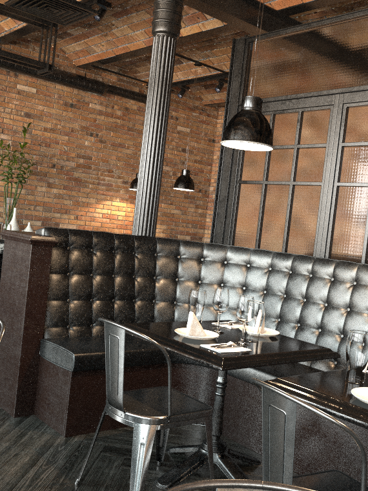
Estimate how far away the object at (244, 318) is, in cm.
289.1
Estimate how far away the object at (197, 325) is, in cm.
296.3
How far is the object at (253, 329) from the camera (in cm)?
325.5
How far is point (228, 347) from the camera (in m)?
2.756
